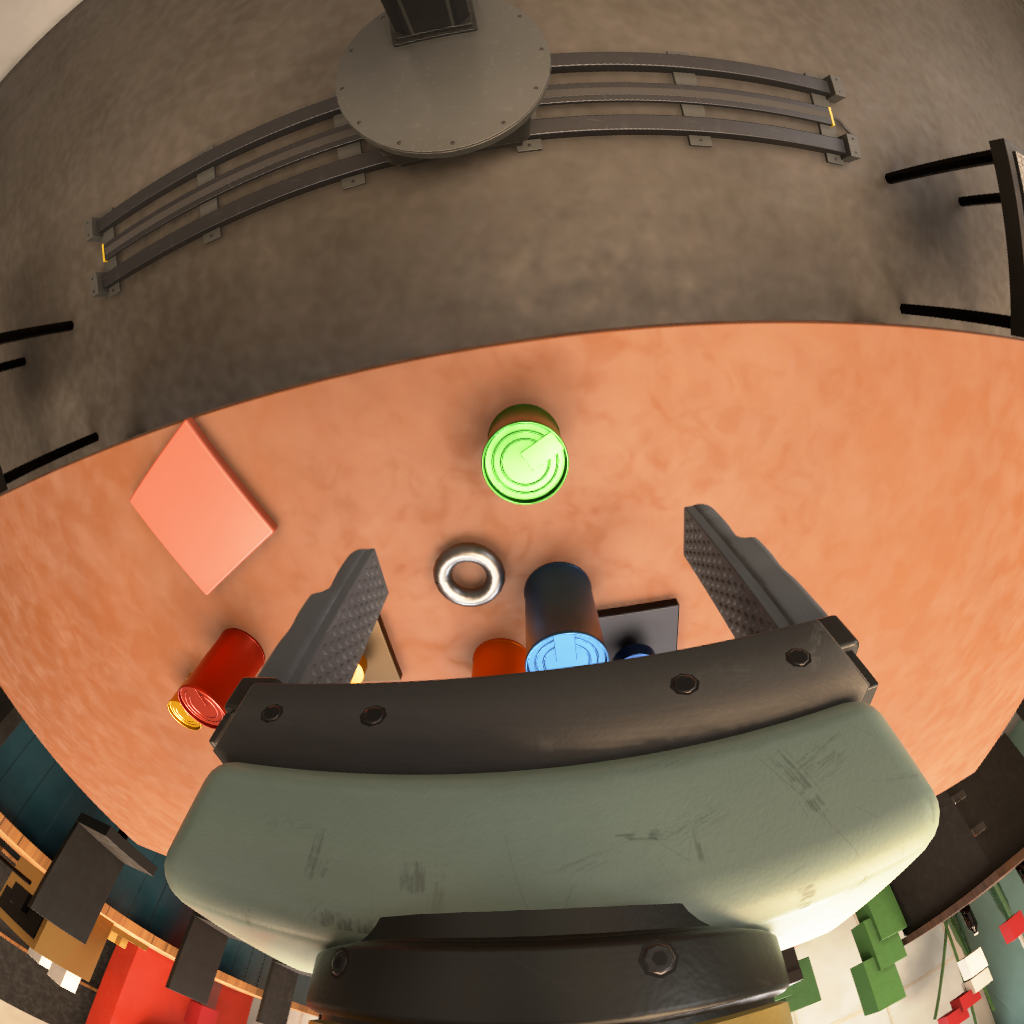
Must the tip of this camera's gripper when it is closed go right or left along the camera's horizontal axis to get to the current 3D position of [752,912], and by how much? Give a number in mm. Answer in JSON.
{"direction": "right", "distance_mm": 19}

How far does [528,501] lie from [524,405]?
0.249ft

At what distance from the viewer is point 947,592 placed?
0.395 metres

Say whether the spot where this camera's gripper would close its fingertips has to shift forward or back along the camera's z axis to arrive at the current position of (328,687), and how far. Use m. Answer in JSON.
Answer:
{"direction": "back", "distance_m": 0.087}

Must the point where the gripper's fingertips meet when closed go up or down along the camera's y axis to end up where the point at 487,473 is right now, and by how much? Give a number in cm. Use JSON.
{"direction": "up", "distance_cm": 3.8}

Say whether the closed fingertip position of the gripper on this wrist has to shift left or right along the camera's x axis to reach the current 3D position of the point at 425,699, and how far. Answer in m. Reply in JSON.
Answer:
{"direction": "left", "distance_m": 0.021}

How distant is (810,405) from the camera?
12.55 inches

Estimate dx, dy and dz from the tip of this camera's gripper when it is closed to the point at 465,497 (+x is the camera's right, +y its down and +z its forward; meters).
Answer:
(-0.043, -0.026, 0.193)

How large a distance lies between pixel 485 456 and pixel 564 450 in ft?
0.159

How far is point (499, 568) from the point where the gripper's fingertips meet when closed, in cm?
20.5

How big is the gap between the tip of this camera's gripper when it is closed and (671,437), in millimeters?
217

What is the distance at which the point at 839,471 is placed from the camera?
0.340 meters

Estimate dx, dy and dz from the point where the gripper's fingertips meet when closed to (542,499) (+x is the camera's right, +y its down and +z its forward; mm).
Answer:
(12, -22, 126)

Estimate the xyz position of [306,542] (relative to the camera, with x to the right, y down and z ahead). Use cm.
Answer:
(-17.8, 2.6, 37.4)

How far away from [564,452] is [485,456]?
48 millimetres

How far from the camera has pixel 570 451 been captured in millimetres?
340

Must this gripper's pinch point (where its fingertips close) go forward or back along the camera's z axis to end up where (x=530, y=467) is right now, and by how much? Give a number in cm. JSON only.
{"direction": "forward", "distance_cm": 12.2}

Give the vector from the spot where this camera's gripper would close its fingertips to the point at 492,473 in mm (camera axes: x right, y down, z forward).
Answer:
(-19, -38, 124)

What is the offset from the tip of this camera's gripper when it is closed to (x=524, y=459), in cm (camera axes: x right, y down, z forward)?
(0.1, -4.6, 11.8)

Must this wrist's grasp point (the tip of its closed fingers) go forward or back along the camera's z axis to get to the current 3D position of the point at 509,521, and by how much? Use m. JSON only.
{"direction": "forward", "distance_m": 0.200}
